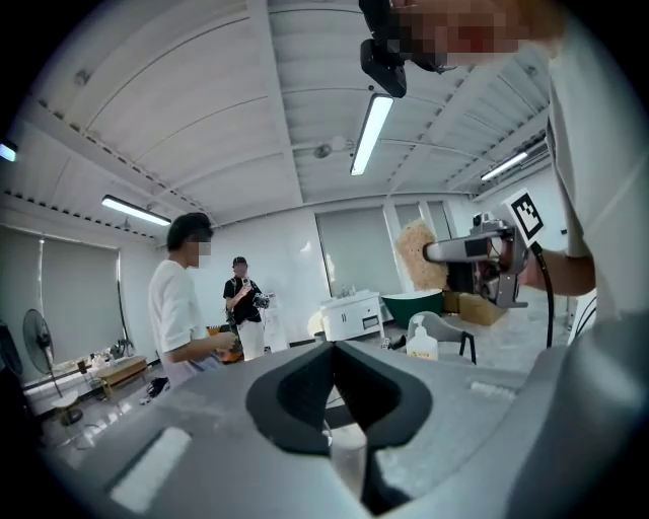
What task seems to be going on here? Someone seems to be using hand-held grippers to handle a fluffy tan object.
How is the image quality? The image is fairly bright but soft, with strong fisheye distortion, dark corners and pixelated patches over the faces and a hand.
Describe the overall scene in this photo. A wide-angle view from behind a gripper's dark jaws shows a bright white room with a ribbed ceiling and strip lights. Two people stand on the left side, one in a white top and one in dark clothing with a cap, while another person's arm on the right is next to a device holding a fluffy tan object. Around the room are a white cabinet, a grey chair, a standing fan and covered windows.
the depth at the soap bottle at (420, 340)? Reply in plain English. The depth of the soap bottle at (420, 340) is 42.7 cm.
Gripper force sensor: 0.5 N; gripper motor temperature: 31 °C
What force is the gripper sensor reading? The gripper force sensor reads 0.5 N.
